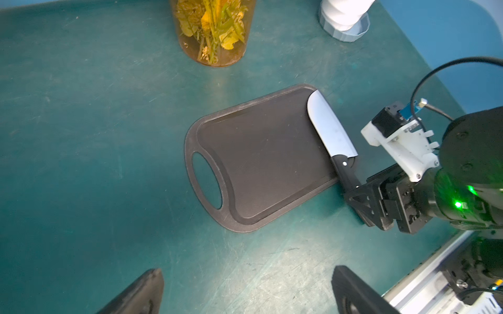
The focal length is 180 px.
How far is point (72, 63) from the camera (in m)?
0.297
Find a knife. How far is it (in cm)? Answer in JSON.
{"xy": [338, 143], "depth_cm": 34.0}
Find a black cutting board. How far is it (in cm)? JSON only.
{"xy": [257, 141], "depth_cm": 31.7}
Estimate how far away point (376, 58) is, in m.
0.437
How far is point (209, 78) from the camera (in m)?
0.336
